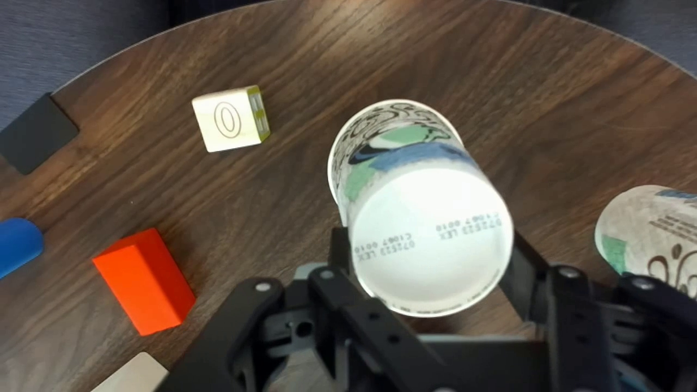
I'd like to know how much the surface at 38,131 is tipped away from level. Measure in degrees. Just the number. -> 1
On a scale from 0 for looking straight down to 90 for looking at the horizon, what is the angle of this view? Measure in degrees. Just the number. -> 18
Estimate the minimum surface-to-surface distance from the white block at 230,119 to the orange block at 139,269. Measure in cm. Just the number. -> 7.4
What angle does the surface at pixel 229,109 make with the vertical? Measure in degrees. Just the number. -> 89
